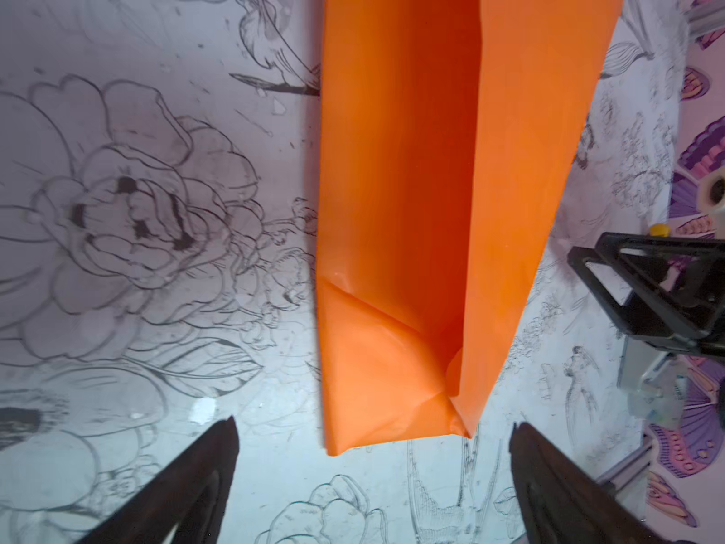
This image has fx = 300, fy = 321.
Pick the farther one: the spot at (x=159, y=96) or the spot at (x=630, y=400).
the spot at (x=630, y=400)

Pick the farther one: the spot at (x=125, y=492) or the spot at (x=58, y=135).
the spot at (x=125, y=492)

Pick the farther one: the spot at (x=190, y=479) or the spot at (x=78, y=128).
the spot at (x=78, y=128)

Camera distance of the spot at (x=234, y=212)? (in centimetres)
about 14.9 cm

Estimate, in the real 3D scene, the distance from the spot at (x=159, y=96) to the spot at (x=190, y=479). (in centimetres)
about 13.5 cm

